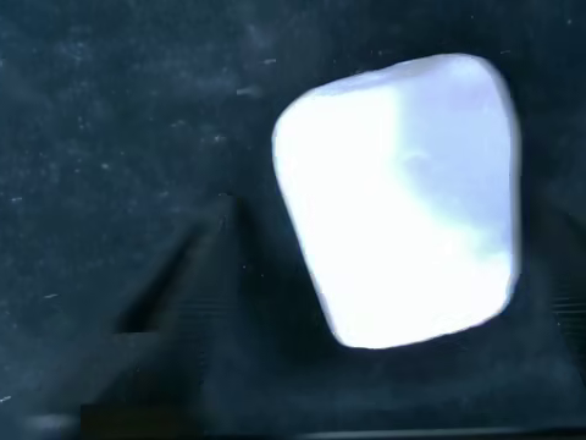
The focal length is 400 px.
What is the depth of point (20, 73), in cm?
9.6
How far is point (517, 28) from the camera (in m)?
0.102
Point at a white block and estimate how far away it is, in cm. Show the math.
Position in the image: (398, 201)
Opposite edges: (296, 233), (519, 172)
Size in the image = sqrt((519 - 296)^2 + (233 - 172)^2) = 231 px
Actual size ≈ 6.3 cm
Depth = focal length * actual size / size in the image = 400 * 6.3 / 231 = 10.9 cm
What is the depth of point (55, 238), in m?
0.119
